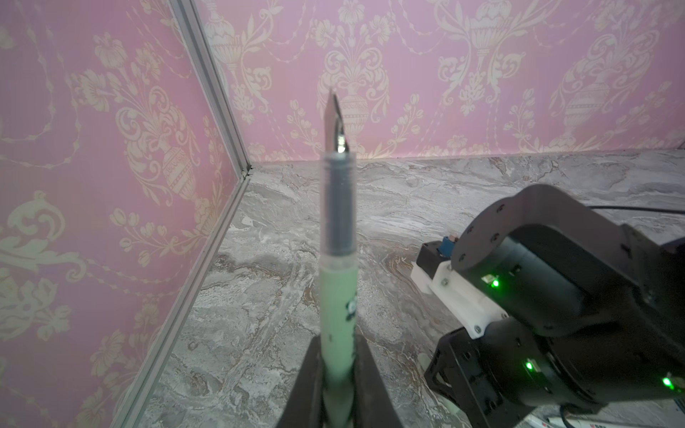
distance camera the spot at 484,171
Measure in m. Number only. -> 0.592
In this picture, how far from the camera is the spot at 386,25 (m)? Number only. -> 0.490
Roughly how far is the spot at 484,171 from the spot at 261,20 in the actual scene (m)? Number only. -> 0.594
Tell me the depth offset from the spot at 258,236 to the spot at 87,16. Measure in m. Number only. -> -0.182
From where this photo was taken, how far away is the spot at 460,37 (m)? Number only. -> 0.498
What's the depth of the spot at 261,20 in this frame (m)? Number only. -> 0.493
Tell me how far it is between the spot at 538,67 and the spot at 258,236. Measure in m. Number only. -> 0.696
